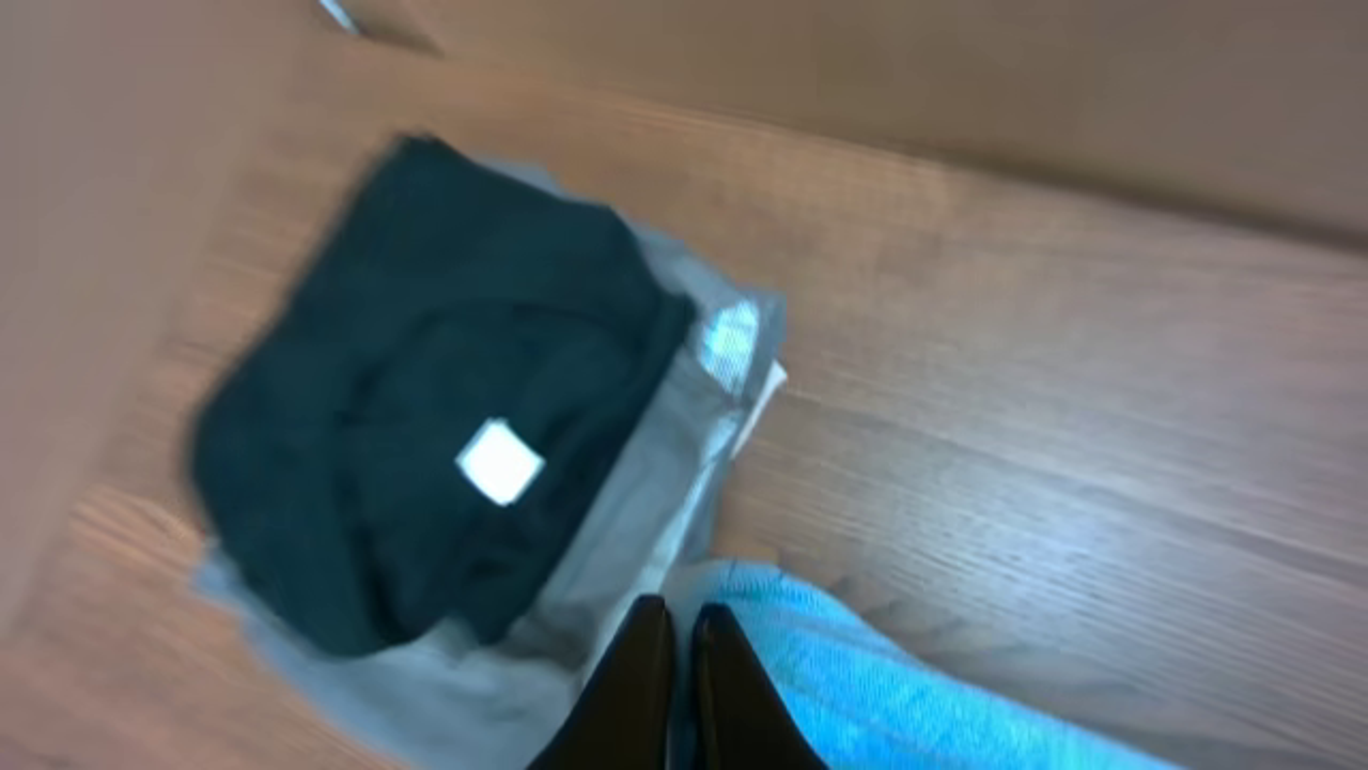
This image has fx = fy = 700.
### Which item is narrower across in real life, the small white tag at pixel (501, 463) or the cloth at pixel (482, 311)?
small white tag

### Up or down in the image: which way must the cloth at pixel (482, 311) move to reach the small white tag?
down

